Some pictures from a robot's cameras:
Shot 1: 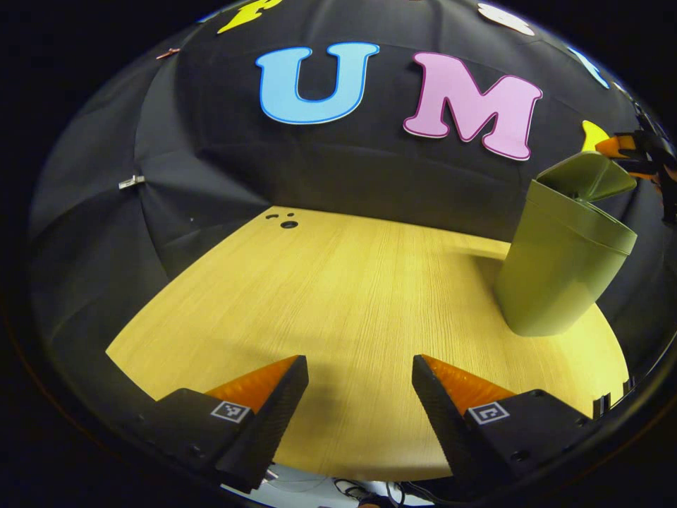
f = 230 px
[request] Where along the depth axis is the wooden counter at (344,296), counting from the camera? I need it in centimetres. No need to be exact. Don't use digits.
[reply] forty-two centimetres
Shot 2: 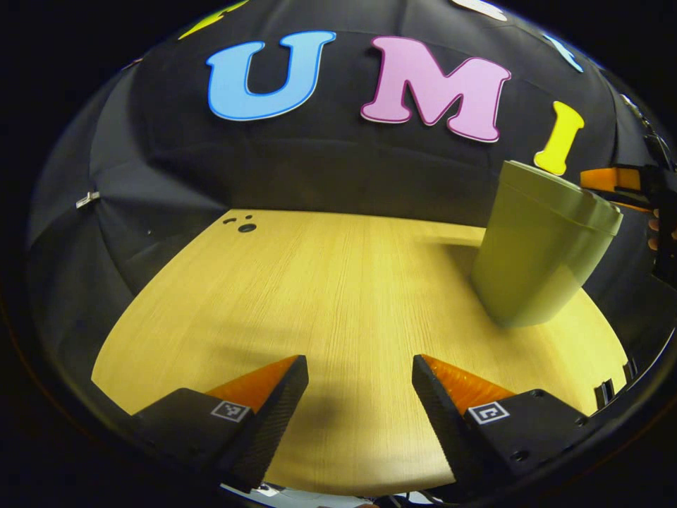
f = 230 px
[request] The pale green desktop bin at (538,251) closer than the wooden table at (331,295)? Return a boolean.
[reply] true
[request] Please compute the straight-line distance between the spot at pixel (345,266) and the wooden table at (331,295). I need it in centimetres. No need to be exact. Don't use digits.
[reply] ten centimetres
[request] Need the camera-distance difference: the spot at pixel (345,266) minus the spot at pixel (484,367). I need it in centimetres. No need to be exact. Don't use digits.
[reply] twenty-three centimetres
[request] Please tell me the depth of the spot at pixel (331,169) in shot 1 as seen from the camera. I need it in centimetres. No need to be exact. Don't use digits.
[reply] sixty-one centimetres
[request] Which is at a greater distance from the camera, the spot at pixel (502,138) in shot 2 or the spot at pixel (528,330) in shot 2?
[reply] the spot at pixel (502,138) in shot 2
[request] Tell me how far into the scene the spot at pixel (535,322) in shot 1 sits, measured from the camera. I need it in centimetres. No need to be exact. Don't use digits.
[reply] twenty-eight centimetres
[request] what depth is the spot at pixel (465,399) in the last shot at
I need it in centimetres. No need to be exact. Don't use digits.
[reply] eight centimetres
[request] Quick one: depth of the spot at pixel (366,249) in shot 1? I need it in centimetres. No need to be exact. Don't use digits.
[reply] fifty-seven centimetres
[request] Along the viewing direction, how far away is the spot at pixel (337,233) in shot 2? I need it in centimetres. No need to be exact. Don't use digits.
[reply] sixty centimetres
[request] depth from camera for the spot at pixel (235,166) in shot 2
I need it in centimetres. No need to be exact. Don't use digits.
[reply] fifty-five centimetres
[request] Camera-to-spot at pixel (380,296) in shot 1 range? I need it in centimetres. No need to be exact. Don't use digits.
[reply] forty-two centimetres
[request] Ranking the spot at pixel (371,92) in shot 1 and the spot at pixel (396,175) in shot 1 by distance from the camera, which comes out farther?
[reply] the spot at pixel (396,175) in shot 1
